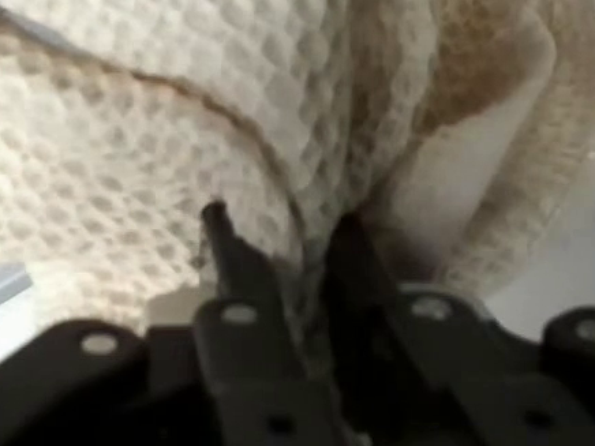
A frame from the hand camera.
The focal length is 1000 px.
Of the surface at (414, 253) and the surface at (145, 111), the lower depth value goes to the surface at (145, 111).
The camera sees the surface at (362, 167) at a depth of 0.153 m.
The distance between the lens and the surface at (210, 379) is 0.108 m.
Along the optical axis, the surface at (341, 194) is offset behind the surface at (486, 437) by 0.051 m.
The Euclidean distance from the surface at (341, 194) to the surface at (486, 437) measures 0.057 m.
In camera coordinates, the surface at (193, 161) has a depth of 0.139 m.
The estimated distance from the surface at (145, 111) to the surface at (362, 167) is 0.036 m.
